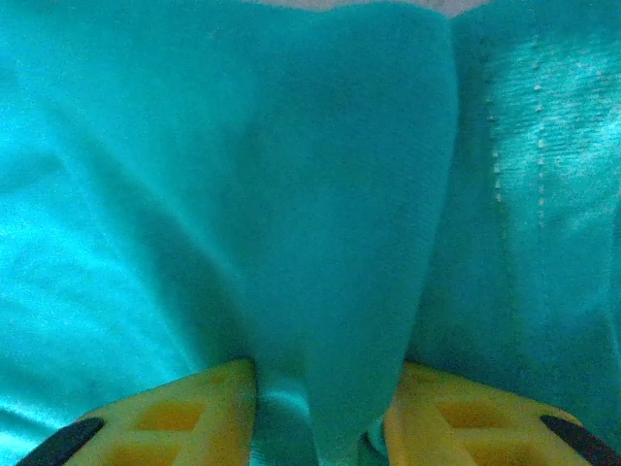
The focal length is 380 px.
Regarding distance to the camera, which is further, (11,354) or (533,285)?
(11,354)

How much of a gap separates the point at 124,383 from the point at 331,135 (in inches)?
3.59

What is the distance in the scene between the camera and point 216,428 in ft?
0.201

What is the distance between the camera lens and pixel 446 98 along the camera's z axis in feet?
0.232

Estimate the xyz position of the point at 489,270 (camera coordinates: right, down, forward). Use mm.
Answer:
(38, 7, 81)

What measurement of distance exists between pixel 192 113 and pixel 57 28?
0.110ft

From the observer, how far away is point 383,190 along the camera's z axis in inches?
3.03

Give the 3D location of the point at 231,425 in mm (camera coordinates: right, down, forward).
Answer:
(-15, 34, 69)

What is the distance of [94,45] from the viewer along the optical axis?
0.080m

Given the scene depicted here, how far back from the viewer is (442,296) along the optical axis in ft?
0.275

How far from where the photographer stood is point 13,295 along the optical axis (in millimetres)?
106

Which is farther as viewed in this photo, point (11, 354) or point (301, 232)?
point (11, 354)

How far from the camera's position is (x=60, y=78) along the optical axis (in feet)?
0.276

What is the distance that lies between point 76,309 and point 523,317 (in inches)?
4.51

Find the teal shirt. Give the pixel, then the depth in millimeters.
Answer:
(340,243), 81 millimeters

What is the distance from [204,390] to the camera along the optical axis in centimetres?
7.4

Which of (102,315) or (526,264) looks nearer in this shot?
(526,264)

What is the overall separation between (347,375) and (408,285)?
0.025 meters
